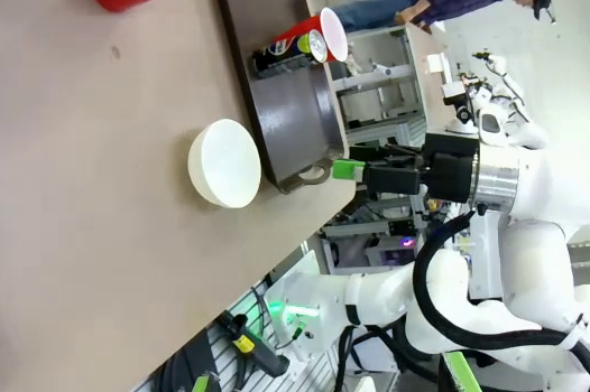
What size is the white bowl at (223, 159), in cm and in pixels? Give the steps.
Actual size ≈ 12.1 cm
Opposite edges: (224, 119), (224, 206)
Size in pixels = 206 − 119 = 87 px
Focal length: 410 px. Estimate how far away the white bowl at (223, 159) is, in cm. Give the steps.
Depth = focal length × actual size / size in pixels = 410 × 12.1 / 87 = 57.0 cm
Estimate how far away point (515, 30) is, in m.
3.54
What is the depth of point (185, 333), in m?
0.54
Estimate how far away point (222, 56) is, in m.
0.66
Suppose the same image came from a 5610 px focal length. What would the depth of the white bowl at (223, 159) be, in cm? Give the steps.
Depth = focal length × actual size / size in pixels = 5610 × 12.1 / 87 = 780.2 cm
